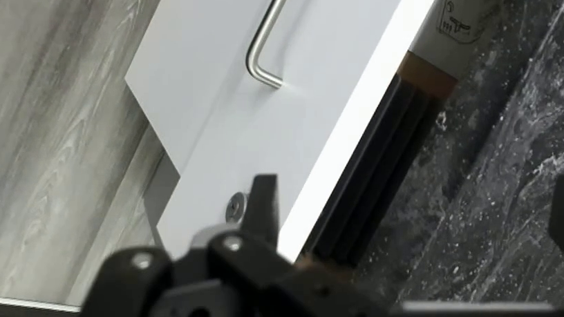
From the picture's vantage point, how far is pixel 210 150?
41.8 cm

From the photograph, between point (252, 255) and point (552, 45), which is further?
point (552, 45)

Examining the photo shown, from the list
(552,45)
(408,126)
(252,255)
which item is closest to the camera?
(252,255)

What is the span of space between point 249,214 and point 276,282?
38 millimetres

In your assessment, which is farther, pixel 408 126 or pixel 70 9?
pixel 70 9

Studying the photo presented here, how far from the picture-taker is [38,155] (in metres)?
0.953

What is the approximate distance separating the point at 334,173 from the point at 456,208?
7.1cm

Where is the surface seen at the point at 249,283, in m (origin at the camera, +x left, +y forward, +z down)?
(0.006, 0.101, 0.024)

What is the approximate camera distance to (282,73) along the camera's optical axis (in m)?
0.361

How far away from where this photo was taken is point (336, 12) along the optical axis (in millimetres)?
328

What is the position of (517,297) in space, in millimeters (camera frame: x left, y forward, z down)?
(-150, 317, 88)

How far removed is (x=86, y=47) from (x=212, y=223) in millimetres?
661

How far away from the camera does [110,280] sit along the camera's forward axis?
105 millimetres

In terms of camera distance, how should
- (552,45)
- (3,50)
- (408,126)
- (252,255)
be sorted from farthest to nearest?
(3,50) → (408,126) → (552,45) → (252,255)

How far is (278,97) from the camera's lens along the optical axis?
0.355 meters

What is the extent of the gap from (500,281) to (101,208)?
34.73 inches

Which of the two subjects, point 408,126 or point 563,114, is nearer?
point 563,114

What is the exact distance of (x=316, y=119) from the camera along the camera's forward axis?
11.94 inches

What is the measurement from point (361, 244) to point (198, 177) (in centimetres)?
14.6

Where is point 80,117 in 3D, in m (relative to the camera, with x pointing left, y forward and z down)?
(0.367, 0.954, -0.076)

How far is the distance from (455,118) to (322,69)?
0.089 meters

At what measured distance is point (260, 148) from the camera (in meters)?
0.350

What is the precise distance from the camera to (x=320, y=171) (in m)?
0.291
